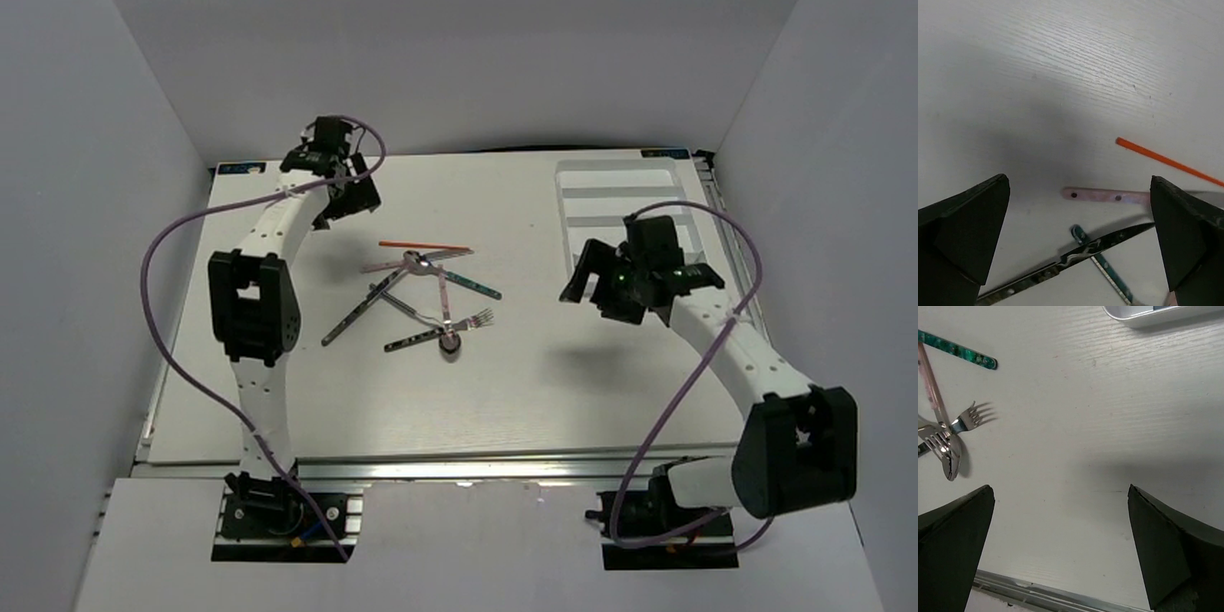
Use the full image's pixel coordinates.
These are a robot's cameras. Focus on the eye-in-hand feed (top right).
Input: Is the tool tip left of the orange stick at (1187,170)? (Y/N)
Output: Y
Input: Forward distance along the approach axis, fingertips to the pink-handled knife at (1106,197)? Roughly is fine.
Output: 5 centimeters
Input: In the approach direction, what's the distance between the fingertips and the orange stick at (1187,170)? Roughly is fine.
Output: 8 centimeters
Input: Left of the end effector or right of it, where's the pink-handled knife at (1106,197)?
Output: Right
